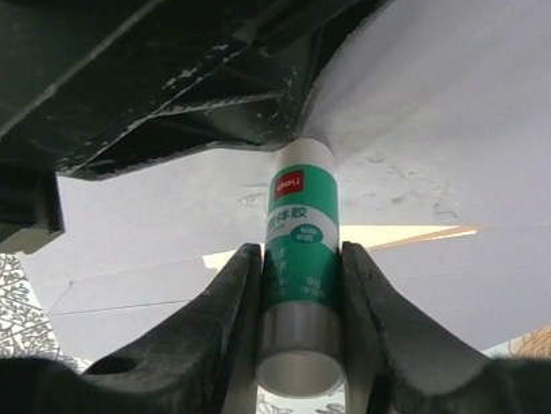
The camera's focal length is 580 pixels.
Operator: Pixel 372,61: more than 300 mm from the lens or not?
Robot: No
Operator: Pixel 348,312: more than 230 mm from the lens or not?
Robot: No
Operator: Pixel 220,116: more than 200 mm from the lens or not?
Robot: No
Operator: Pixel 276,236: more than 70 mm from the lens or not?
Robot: Yes
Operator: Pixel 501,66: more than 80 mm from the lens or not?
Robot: Yes
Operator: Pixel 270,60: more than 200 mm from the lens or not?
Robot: No
